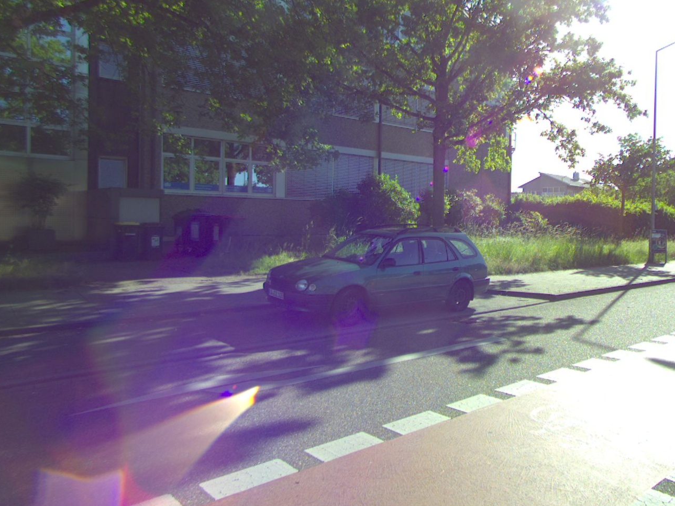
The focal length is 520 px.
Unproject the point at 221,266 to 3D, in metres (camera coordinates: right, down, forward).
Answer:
(-2.79, 0.31, 13.05)

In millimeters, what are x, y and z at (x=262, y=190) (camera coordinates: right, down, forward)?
(-3058, -2519, 21852)

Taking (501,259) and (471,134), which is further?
(471,134)

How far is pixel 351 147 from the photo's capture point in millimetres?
24085

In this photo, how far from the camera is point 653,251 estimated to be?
20115 mm

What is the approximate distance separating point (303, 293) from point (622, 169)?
69.4ft

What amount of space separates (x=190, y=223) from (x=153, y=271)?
5150 mm

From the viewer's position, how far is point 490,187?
30.1 metres

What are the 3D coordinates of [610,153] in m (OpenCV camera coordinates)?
(12.79, -4.49, 23.11)

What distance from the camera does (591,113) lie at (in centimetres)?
1557

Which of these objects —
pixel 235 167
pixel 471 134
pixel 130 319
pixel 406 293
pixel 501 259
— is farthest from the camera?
pixel 235 167

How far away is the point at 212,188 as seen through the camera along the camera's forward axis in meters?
20.6

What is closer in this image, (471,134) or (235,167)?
(471,134)

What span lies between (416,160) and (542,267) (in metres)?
12.4

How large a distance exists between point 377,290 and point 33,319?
4.75 m

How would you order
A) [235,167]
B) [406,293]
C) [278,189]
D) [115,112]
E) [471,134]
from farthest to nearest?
[235,167], [278,189], [115,112], [471,134], [406,293]

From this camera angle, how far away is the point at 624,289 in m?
12.0

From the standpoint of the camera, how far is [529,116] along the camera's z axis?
666 inches

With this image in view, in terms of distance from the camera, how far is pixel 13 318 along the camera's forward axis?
7.44 m

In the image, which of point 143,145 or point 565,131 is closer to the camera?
point 565,131

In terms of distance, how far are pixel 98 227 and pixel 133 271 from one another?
5.22m

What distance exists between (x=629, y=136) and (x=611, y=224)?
5559 mm

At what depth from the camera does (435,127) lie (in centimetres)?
1578
